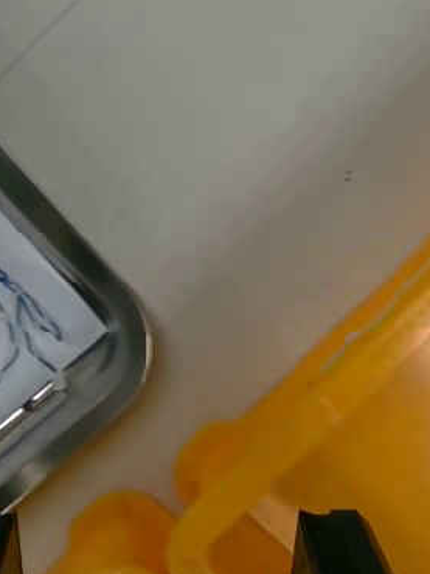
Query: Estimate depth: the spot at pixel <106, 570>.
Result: It's 23.9 centimeters away.
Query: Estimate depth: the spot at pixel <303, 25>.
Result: It's 26.7 centimeters away.
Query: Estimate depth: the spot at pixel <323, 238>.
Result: It's 28.9 centimeters away.
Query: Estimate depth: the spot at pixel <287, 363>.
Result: It's 30.0 centimeters away.
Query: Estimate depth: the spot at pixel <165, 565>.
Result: It's 24.9 centimeters away.
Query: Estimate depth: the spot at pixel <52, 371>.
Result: It's 28.5 centimeters away.
